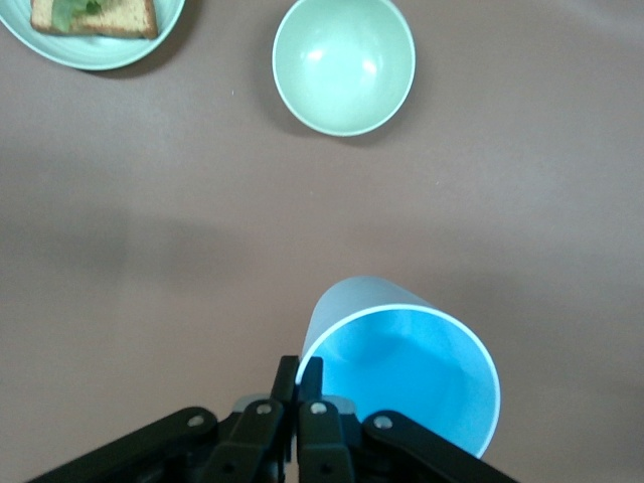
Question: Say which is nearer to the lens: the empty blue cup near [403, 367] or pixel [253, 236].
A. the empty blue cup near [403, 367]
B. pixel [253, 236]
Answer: A.

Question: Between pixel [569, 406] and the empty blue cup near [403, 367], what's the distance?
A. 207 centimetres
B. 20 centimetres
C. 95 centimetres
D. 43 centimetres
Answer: D.

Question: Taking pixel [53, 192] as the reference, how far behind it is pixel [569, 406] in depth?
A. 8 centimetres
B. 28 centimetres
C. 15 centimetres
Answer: A.

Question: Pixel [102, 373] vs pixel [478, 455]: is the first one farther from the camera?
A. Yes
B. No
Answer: A.

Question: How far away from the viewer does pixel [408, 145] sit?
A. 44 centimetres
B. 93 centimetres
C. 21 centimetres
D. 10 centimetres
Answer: A.

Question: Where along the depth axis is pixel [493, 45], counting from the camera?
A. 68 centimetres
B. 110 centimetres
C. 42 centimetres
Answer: C.

